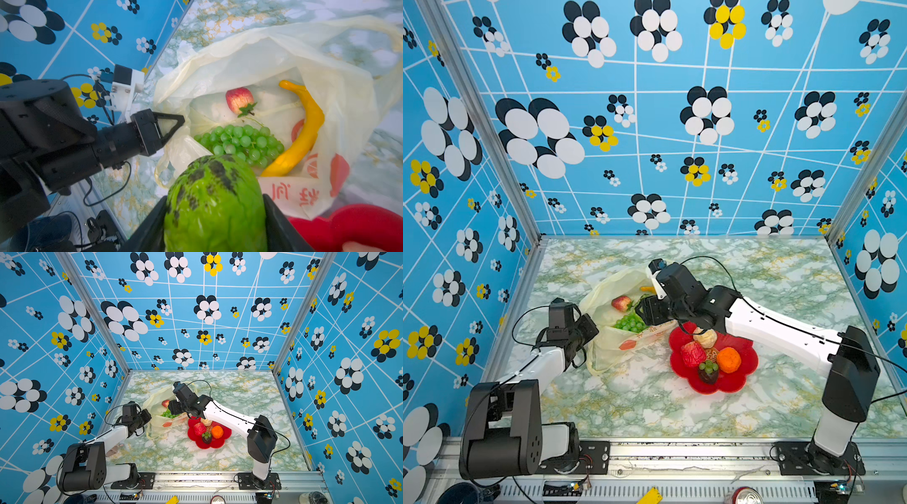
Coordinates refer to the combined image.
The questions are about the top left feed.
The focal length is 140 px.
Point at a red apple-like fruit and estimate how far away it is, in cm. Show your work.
Location: (239, 99)
Endpoints: (227, 104), (251, 93)
Span in pixels = √((251 - 227)² + (104 - 93)²) = 26 px
Actual span ≈ 5.0 cm
Distance = focal length · actual span / span in pixels = 140 · 5.0 / 26 = 26.9 cm
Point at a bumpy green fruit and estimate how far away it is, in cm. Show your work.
Location: (213, 185)
Endpoints: (166, 203), (263, 203)
Span in pixels = 263 - 166 = 97 px
Actual span ≈ 5.1 cm
Distance = focal length · actual span / span in pixels = 140 · 5.1 / 97 = 7.4 cm
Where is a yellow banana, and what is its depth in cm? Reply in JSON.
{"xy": [305, 130], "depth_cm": 23.2}
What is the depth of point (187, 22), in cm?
46.2
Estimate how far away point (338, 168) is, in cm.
15.6
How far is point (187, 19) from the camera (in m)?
0.47
